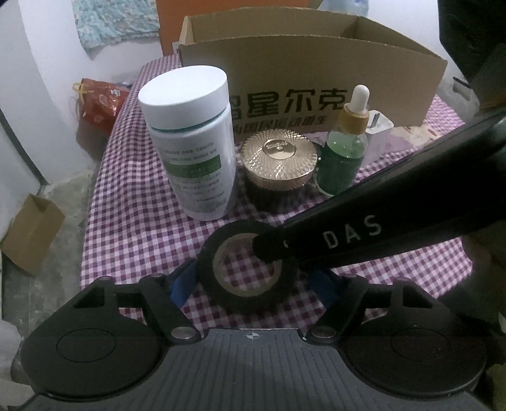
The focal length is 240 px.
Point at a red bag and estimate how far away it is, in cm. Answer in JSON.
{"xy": [98, 101], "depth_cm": 68.2}
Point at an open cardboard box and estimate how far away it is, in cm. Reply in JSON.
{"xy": [310, 63], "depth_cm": 17.3}
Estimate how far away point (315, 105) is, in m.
0.212
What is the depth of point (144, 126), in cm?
25.9
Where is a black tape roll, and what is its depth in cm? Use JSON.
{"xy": [221, 285], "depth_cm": 14.1}
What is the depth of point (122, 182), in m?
0.207
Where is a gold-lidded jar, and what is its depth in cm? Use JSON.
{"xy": [280, 158], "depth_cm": 16.0}
